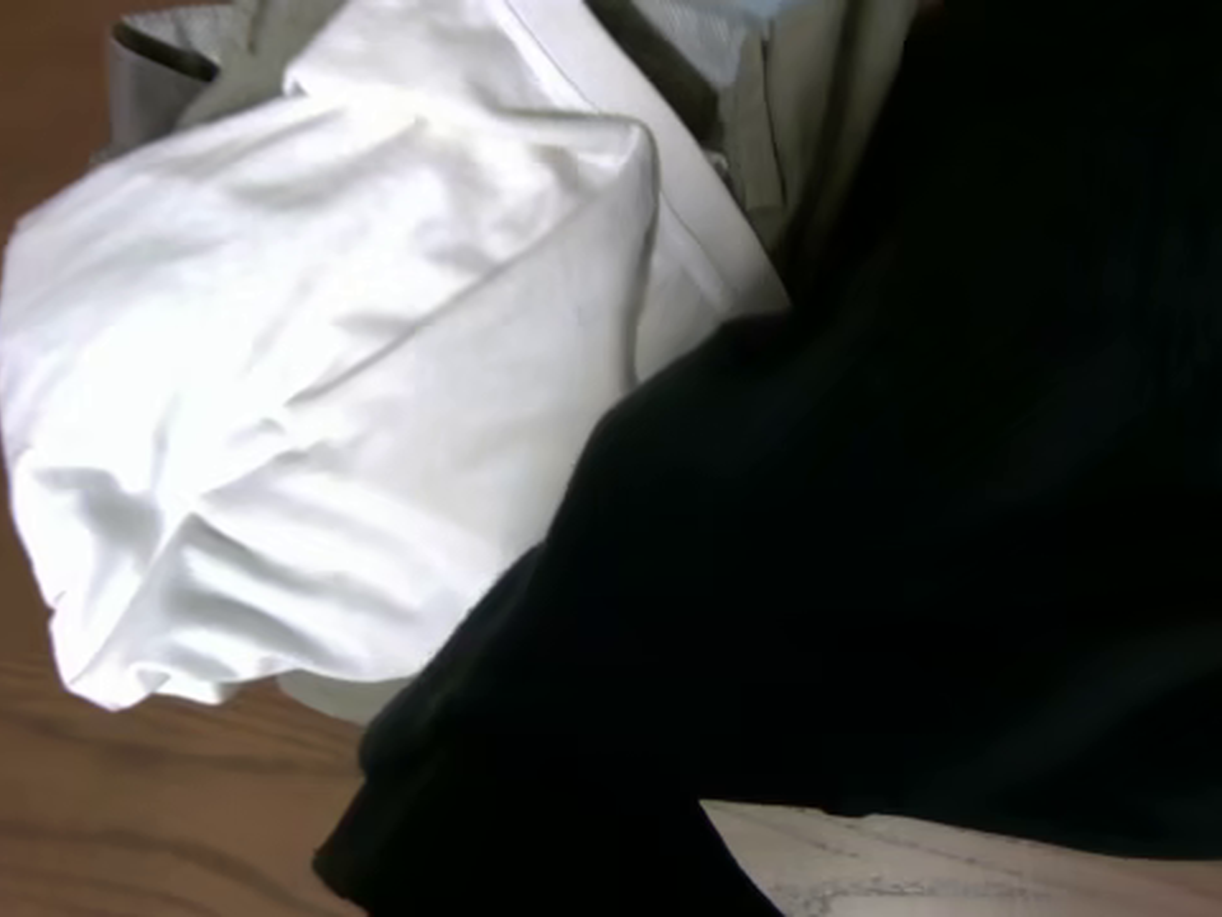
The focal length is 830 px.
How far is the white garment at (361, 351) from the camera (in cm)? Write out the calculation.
True size ~ 23.5 cm
Opposite edges: (35, 566), (688, 137)
Size in the image = sqrt((688 - 35)**2 + (566 - 137)**2) = 781 px
Depth = focal length * true size / size in the image = 830 * 23.5 / 781 = 25.0 cm
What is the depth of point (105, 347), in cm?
24.7
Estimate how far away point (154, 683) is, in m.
0.247
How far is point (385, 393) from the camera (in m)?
0.229
